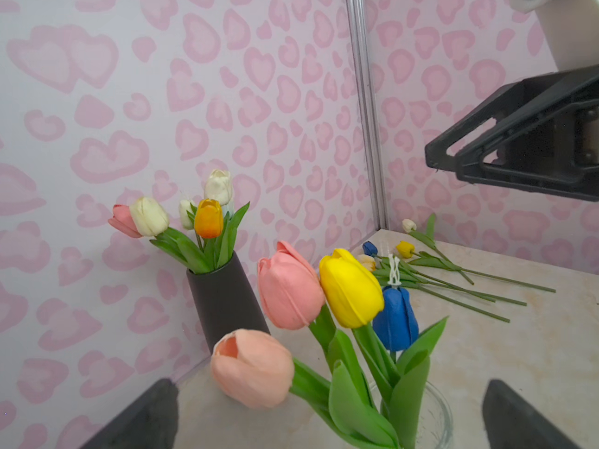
Q: Do you agree or disagree: the gripper isn't to the right of the black vase in the wrist camera image.
A: Disagree.
Q: In which direction, leftward or rightward from the camera, would a sideways sweep of the black vase bring it into contact with the green leaf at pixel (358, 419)?
A: Rightward.
Q: If a bug swapped left and right in a detector, which object would it wrongly call the left one, the green leaf or the orange tulip at pixel (210, 216)?
A: The green leaf.
Q: If a robot told to pick up whichever of the blue tulip at pixel (395, 326) or the orange tulip at pixel (210, 216) is on the left grabbed the wrong one, which did it grab?
A: The blue tulip.
Q: Cutting a taut straight cable from the camera to each object, which object, the orange tulip at pixel (210, 216) or the green leaf, gets the shorter cable?
A: The green leaf.
Q: If the black vase and the blue tulip at pixel (395, 326) swapped places, would the black vase end up closer to the camera than it is now?
A: Yes.
